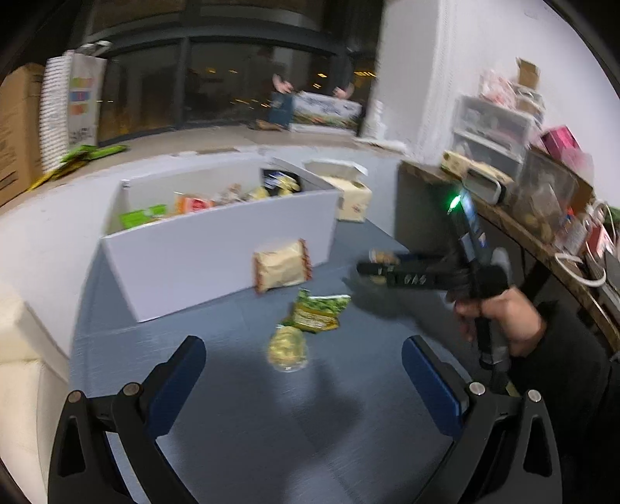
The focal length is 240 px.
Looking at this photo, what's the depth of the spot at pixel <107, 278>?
27.2 centimeters
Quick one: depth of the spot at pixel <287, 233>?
28.9 centimeters
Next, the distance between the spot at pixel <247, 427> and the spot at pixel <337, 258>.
28.3 centimeters
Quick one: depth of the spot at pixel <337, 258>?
38.4 centimeters
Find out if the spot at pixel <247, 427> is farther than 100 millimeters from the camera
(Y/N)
Y
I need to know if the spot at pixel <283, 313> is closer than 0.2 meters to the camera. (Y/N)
N
